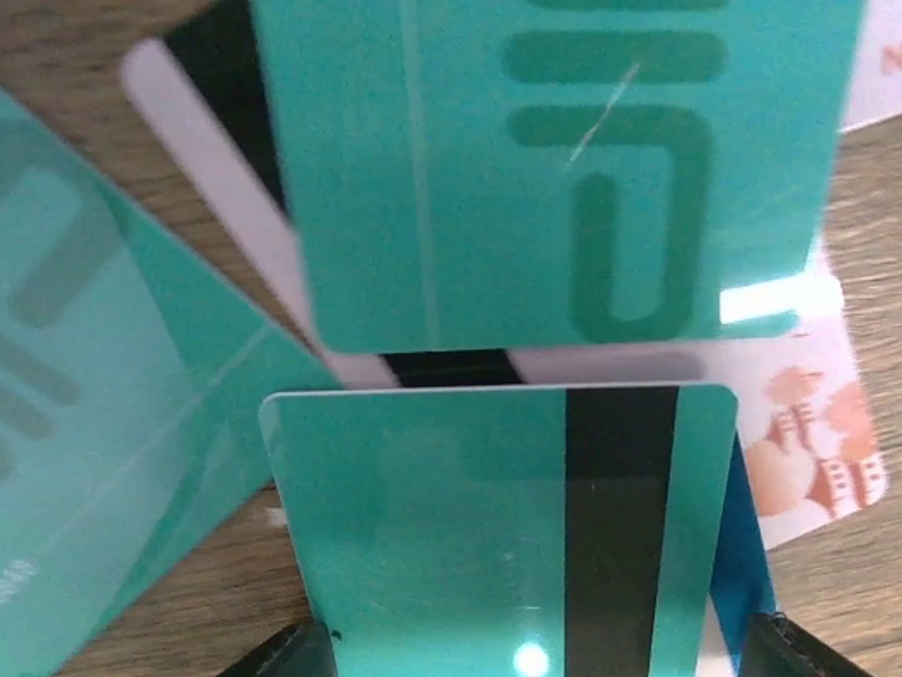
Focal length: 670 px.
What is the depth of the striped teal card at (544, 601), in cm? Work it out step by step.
Physical size ~ 6.4 cm
Endpoints: (314, 610), (772, 593)
Size in the image = sqrt((772 - 314)**2 + (610 - 593)**2) = 458 px
Depth = focal length * physical size / size in the image = 670 * 6.4 / 458 = 9.4 cm
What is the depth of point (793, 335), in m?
0.078
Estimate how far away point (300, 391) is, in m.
0.074
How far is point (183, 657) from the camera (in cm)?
9.3
